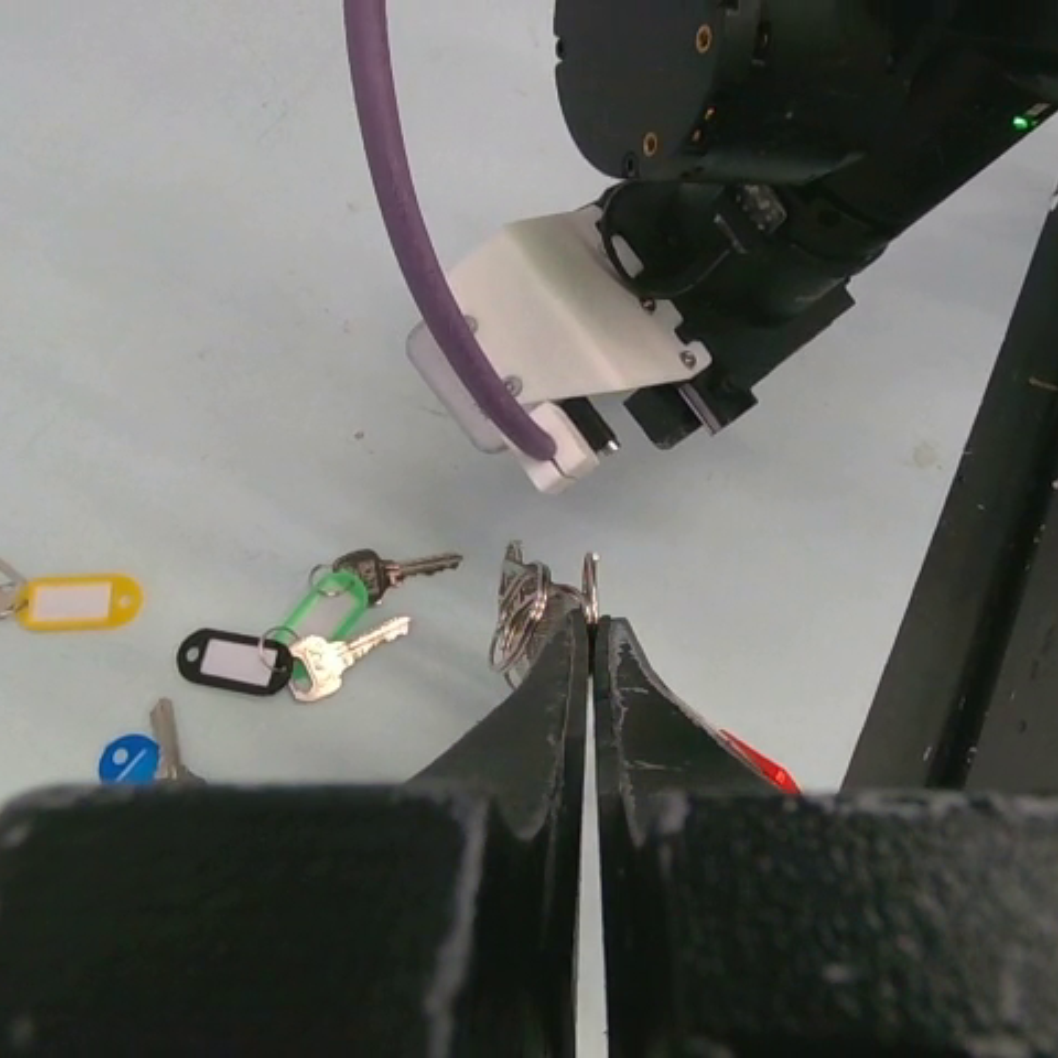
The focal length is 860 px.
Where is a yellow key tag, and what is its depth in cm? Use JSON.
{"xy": [104, 600], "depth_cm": 34.2}
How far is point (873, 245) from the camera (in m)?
0.24
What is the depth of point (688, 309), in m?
0.26
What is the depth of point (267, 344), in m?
0.40
